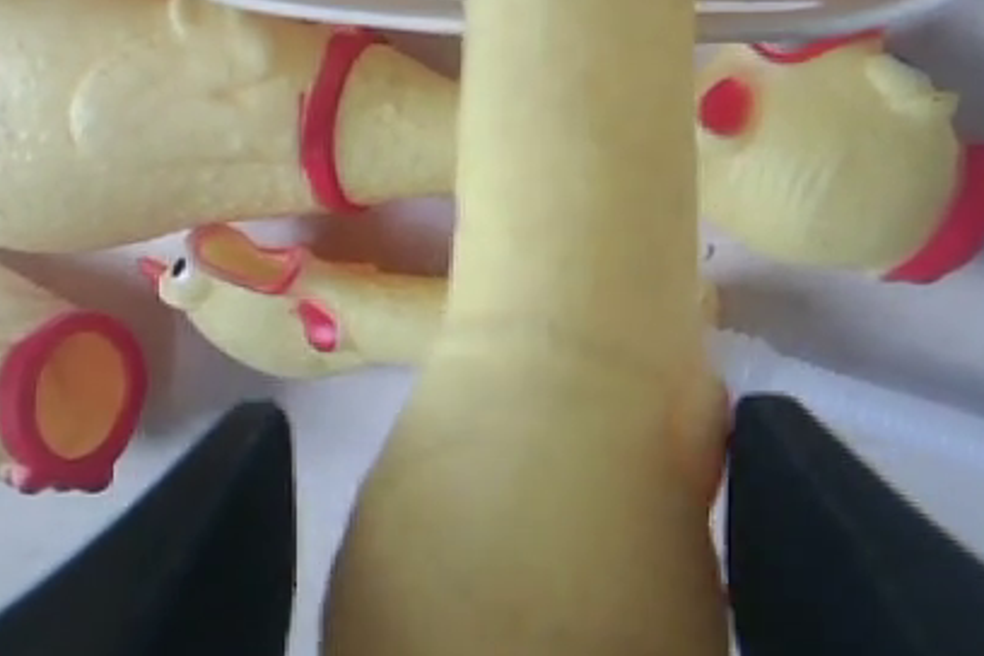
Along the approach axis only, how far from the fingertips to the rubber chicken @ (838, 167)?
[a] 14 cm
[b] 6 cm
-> a
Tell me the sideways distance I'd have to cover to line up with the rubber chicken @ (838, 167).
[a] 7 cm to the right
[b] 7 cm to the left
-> a
